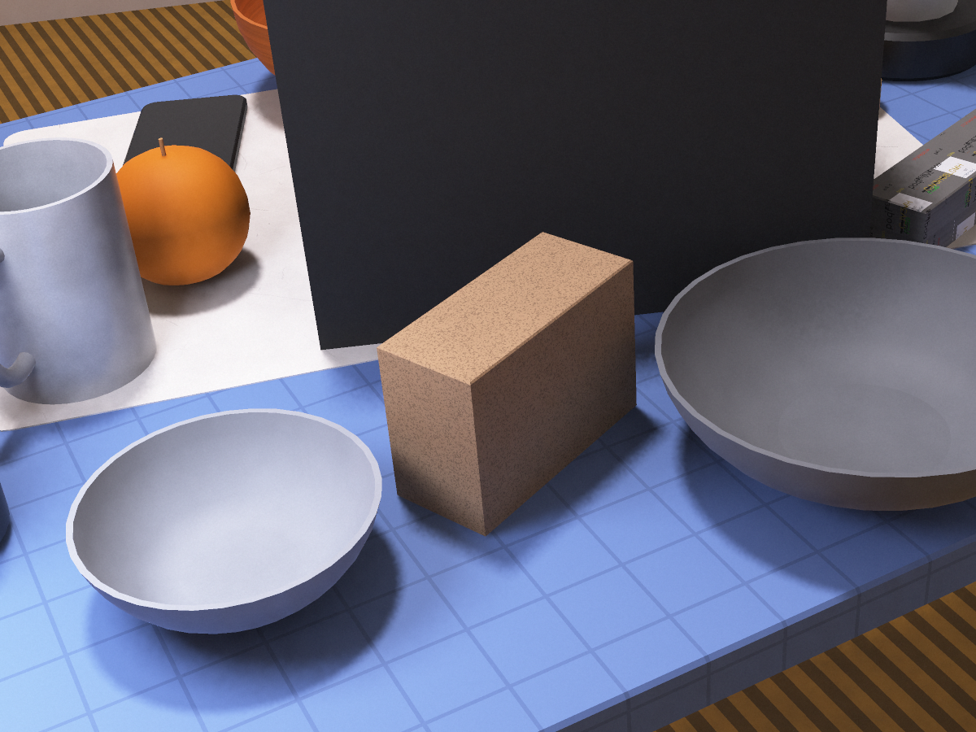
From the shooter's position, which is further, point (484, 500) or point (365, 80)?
point (365, 80)

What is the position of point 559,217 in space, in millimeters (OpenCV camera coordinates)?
(38, -77, 785)

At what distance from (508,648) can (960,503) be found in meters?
0.217

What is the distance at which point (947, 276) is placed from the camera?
2.470 ft

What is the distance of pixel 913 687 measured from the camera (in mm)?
1758

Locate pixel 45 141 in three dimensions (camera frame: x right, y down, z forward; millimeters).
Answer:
(-235, -119, 799)

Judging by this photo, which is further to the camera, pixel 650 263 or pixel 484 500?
pixel 650 263

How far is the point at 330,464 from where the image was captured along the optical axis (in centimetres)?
68.9

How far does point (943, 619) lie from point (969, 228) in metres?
1.088

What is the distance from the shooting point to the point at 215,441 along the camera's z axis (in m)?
0.702

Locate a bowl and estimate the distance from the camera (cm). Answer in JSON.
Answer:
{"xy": [225, 519], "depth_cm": 69.7}

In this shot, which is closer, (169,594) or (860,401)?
(169,594)

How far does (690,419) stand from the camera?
0.659 m

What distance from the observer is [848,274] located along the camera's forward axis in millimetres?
770

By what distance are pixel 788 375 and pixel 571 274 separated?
0.134m

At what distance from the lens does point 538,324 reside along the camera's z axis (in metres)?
0.666

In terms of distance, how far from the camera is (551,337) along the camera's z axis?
67.1 centimetres

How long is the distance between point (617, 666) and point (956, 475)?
15.7 centimetres
